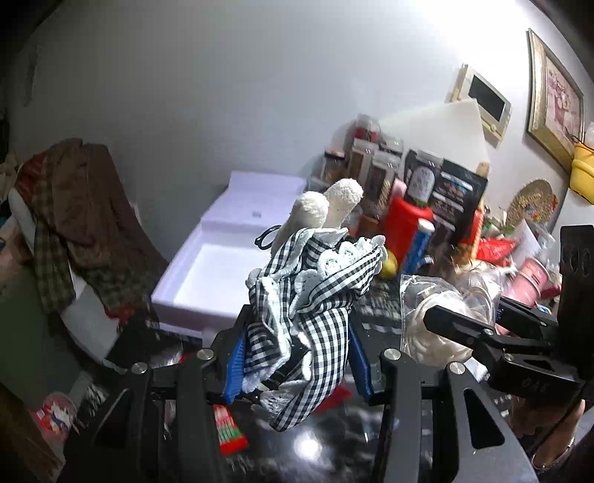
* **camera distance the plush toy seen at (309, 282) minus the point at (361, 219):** -375 mm
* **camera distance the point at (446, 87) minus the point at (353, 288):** 316 mm
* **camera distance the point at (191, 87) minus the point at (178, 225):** -275 mm
